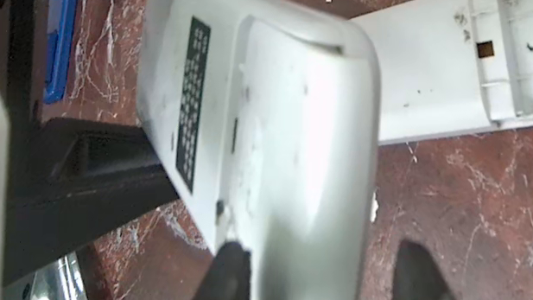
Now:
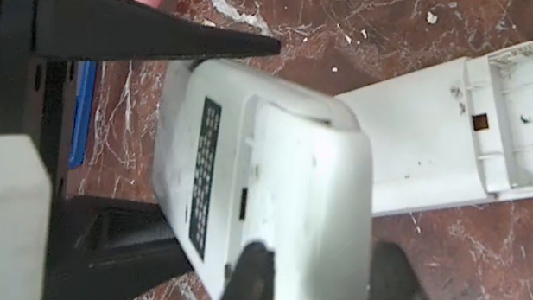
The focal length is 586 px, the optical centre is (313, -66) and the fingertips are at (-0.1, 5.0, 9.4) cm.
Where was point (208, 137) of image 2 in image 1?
[196, 60]
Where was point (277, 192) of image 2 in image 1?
[266, 118]
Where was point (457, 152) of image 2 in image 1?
[459, 80]
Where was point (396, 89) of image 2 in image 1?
[395, 17]
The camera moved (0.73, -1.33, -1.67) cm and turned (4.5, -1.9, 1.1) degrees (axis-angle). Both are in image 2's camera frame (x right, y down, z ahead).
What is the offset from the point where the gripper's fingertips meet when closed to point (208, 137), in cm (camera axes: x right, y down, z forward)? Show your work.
Match in image 1: (196, 60)
Lens distortion: small, but non-square pixels can throw off triangulation
Depth by eye ≈ 16.2 cm
Right of the camera ≈ -2.9 cm
Down from the camera ≈ 5.2 cm
From the fingertips = (right, down, depth) - fingertips = (-2.9, 5.2, 16.2) - (-0.1, 5.0, 9.4) = (-2.8, 0.2, 6.8) cm
Would closing now pinch that exact spot? no
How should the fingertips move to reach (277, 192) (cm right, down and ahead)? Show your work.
Match in image 1: (266, 118)
Lens distortion: small, but non-square pixels can throw off triangulation
Depth by eye ≈ 11.9 cm
Right of the camera ≈ -0.7 cm
Down from the camera ≈ 4.9 cm
From the fingertips = (right, down, depth) - fingertips = (-0.7, 4.9, 11.9) - (-0.1, 5.0, 9.4) = (-0.6, -0.1, 2.5) cm
Would closing now pinch that exact spot? no
